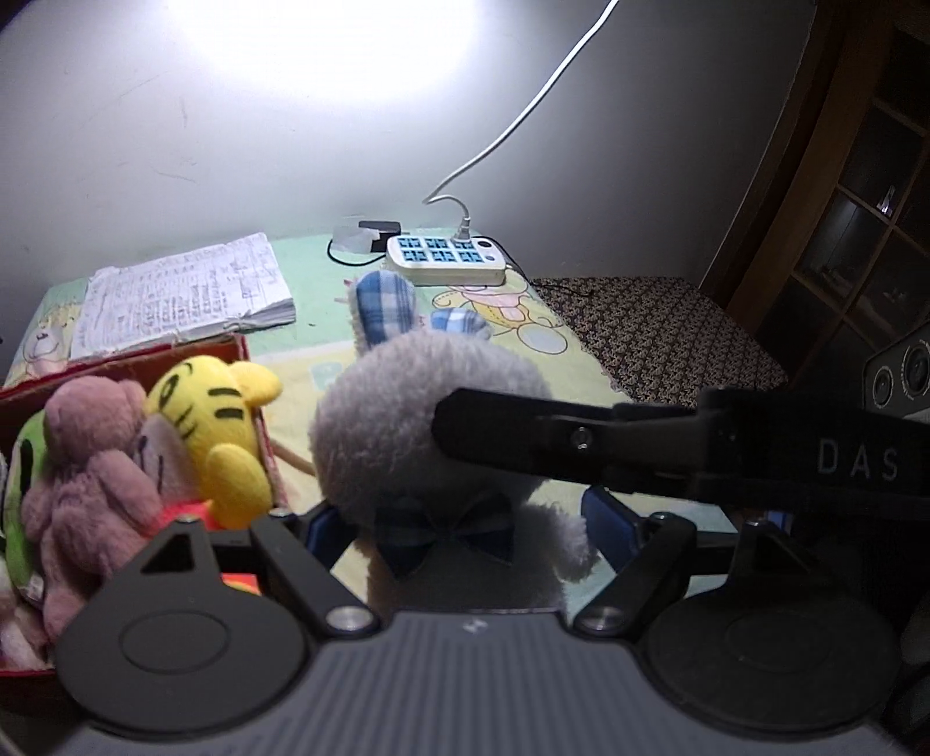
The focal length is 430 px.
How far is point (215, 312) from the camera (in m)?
0.419
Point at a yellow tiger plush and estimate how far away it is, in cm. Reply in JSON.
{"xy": [208, 397], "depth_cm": 18.6}
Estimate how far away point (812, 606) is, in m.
0.050
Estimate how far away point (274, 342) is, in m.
0.436
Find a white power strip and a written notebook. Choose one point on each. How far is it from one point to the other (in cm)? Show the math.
White power strip: at (428, 261), depth: about 56.6 cm
Written notebook: at (214, 289), depth: about 44.5 cm
Difference in the image plane: about 25.7 cm
Depth difference = 56.6 - 44.5 = 12.1 cm
Total distance = sqrt(difference in the image plane^2 + depth difference^2) = sqrt(25.7^2 + 12.1^2) = 28.4 cm
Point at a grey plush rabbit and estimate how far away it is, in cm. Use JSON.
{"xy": [453, 537], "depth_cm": 11.7}
